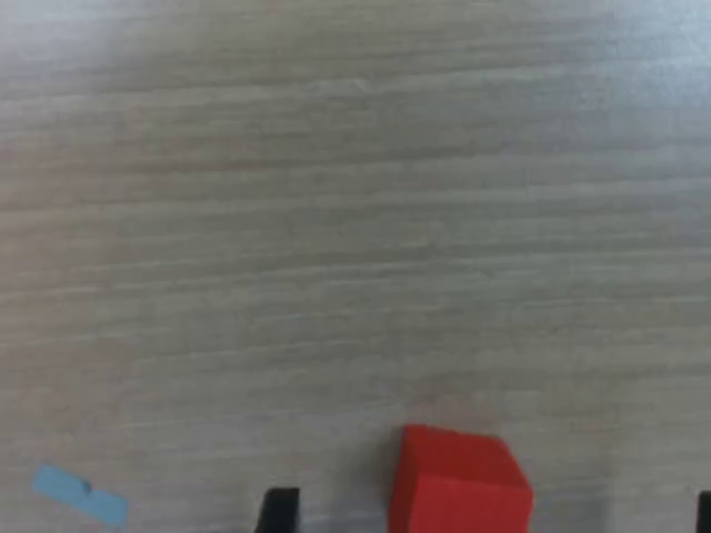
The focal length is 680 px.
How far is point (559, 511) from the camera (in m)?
0.172
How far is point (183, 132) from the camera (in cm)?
15.1
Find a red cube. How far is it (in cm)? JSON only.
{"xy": [460, 483], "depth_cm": 14.1}
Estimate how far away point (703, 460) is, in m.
0.172
